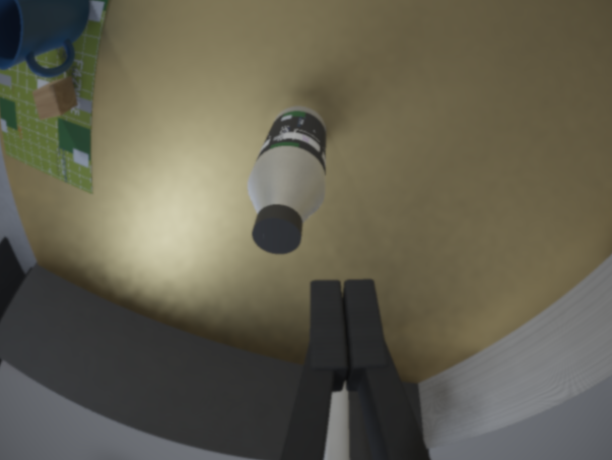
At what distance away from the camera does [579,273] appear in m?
0.414

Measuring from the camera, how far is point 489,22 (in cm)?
18.7

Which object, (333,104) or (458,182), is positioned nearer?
(333,104)

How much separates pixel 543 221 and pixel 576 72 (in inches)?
9.11

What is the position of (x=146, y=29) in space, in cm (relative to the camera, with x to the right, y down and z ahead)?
(-16.2, -20.3, 21.3)

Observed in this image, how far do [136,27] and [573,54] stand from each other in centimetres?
47.2

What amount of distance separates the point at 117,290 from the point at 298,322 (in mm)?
410

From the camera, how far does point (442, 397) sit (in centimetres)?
68.8

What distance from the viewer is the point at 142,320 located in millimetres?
594

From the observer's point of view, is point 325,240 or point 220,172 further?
point 325,240

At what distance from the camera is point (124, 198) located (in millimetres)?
363

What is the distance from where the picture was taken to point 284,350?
2.123ft

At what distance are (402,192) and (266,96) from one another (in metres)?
0.190

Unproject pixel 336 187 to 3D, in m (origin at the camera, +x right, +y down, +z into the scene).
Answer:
(0.036, -0.050, 0.334)

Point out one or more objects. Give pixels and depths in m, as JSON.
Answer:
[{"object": "mug", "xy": [57, 39], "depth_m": 0.168}, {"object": "bottle", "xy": [288, 179], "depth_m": 0.182}, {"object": "block", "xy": [55, 97], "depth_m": 0.219}]

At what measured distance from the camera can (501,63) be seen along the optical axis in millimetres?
211

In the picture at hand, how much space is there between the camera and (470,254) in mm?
394
